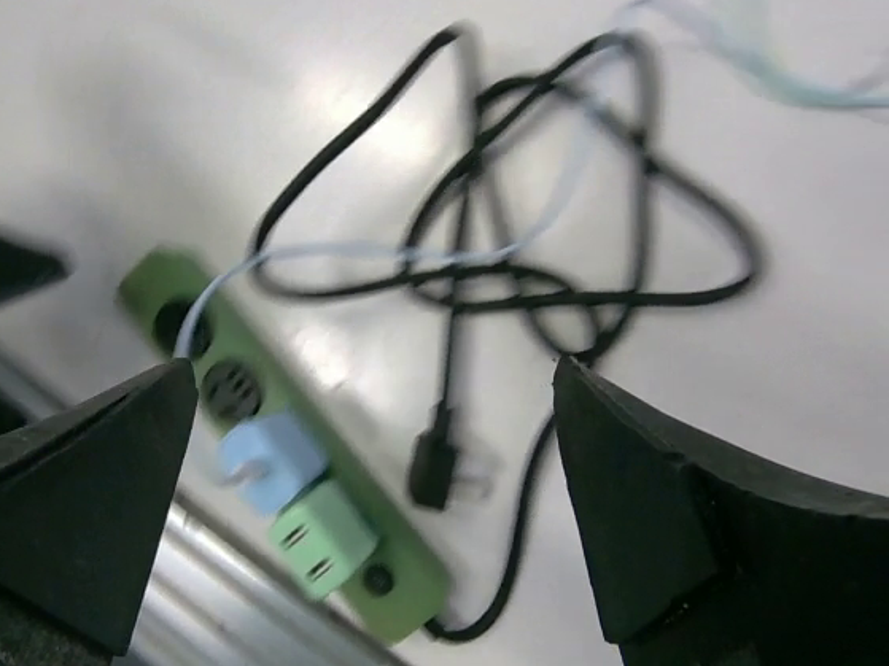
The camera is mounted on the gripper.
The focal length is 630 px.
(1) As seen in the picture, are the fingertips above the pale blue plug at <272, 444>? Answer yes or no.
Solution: yes
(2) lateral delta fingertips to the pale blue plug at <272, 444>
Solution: left 0.052 meters
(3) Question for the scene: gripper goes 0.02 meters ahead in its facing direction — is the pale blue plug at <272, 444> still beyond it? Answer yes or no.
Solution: yes
